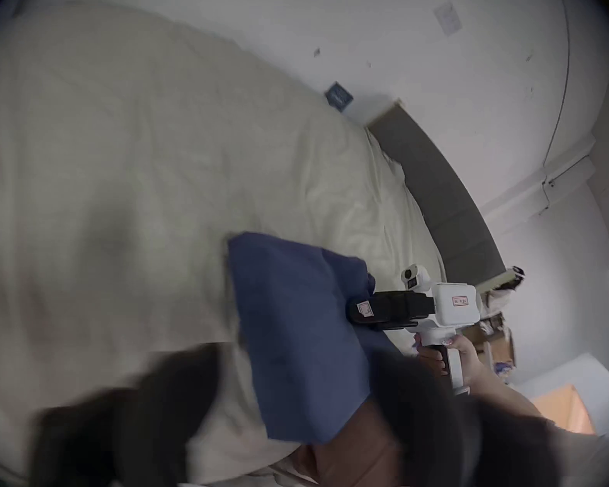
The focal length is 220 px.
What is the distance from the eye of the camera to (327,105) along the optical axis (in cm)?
87.1

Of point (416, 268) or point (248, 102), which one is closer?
point (416, 268)

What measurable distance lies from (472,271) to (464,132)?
1639 mm

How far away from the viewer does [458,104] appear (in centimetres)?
123.9

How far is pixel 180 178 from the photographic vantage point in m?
0.192

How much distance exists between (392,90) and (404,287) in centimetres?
129.6

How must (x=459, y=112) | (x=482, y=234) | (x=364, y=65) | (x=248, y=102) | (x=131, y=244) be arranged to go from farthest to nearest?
(x=459, y=112), (x=364, y=65), (x=482, y=234), (x=248, y=102), (x=131, y=244)

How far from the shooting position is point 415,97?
1175 mm

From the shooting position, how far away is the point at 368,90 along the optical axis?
109.9 cm

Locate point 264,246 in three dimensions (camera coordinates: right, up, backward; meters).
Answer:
(-0.036, -0.003, -0.197)

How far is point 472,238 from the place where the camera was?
79.5 cm

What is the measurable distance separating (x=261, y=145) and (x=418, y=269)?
314mm

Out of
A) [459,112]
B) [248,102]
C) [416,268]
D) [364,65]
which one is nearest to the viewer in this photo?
[416,268]

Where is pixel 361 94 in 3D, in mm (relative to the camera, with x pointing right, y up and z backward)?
(350, 912, -1117)

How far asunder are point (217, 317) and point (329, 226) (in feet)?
0.815

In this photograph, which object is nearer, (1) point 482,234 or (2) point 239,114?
(2) point 239,114

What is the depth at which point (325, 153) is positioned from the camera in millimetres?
504

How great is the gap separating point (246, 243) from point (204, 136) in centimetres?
16.2

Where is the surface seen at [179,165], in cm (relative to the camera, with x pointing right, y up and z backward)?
(-13.0, 8.4, -19.7)

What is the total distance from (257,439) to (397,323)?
0.223 metres

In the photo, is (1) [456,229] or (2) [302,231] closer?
(2) [302,231]

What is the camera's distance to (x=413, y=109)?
1.280 m

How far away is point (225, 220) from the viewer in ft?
0.697
